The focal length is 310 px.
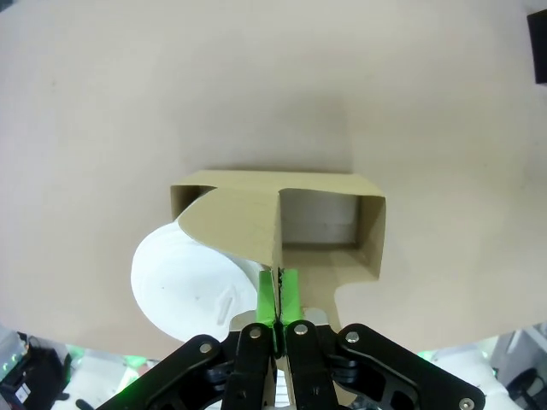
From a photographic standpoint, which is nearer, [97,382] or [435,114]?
[435,114]

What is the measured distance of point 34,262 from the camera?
1.324 ft

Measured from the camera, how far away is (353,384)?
0.10 metres

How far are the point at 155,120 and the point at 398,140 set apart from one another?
0.972 ft

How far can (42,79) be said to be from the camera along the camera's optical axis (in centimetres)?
33.4

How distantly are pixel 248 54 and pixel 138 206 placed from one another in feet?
0.77

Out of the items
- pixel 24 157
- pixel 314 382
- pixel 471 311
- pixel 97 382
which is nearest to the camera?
pixel 314 382

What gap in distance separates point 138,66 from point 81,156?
144mm

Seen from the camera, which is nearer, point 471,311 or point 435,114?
point 435,114

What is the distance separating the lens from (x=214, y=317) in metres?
0.24

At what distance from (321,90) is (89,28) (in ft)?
1.07

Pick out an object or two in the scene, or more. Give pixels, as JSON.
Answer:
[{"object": "cup", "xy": [184, 281]}, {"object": "carrier", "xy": [249, 222]}]

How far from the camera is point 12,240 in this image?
1.300 ft

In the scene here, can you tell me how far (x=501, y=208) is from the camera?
36.3 cm

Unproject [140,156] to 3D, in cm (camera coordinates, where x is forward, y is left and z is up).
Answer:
(36.0, 16.6, 6.6)

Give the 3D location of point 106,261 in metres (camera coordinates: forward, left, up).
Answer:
(0.396, 0.239, -0.075)

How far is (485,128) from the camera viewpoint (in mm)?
338

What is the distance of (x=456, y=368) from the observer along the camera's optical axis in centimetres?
51.8
